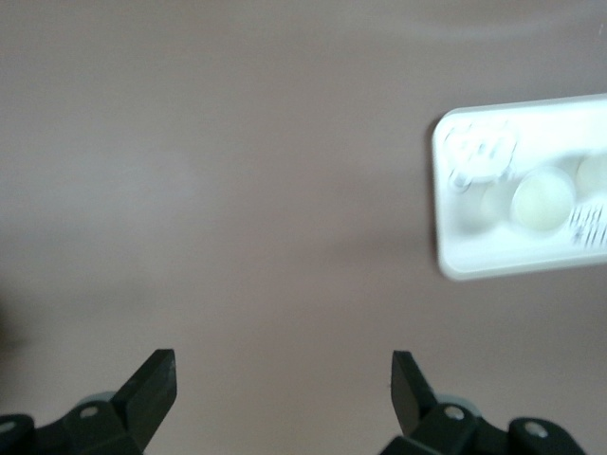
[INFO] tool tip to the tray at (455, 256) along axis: 0.341 meters
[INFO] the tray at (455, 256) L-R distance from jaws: right by 0.215 meters
